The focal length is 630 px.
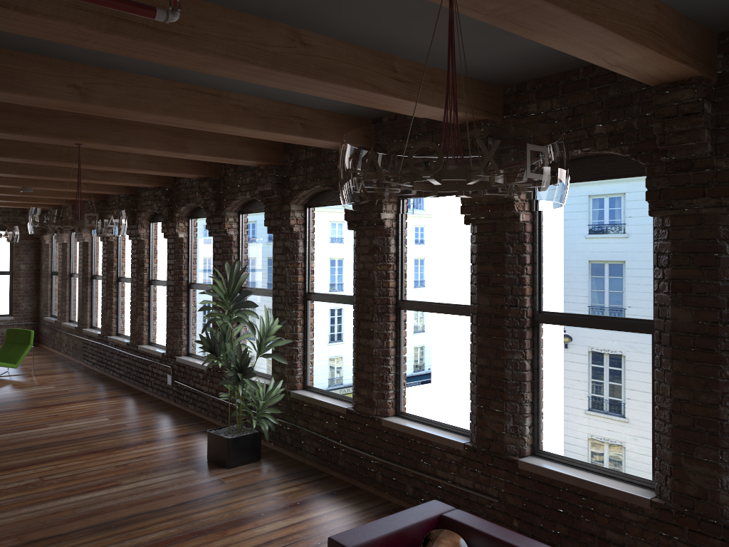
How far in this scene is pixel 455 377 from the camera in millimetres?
5218

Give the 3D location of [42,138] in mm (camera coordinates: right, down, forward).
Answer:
(-2738, -899, 5360)

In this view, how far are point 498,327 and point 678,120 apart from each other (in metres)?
1.91

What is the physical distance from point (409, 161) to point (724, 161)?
8.03 ft

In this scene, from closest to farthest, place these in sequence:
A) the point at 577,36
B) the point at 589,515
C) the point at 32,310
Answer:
the point at 577,36, the point at 589,515, the point at 32,310

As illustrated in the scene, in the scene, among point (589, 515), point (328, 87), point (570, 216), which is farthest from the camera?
point (570, 216)

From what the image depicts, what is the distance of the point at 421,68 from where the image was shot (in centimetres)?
409

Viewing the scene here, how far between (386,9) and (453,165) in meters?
1.67

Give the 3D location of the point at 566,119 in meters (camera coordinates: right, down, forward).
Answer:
(1.36, -0.84, 4.24)

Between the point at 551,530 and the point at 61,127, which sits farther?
the point at 61,127

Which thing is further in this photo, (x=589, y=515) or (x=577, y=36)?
(x=589, y=515)

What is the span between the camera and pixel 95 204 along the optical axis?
36.9ft

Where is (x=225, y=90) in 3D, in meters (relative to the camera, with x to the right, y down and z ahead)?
(-1.06, -1.17, 4.79)

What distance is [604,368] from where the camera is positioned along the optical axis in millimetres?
4218

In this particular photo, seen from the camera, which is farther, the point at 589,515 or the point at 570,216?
the point at 570,216

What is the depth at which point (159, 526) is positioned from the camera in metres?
4.97

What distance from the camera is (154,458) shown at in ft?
21.8

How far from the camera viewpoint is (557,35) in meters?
2.81

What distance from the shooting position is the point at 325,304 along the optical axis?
6606 millimetres

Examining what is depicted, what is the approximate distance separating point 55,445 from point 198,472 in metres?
2.02

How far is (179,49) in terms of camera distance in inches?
119

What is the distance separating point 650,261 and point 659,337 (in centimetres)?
50

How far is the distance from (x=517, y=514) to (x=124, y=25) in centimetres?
401
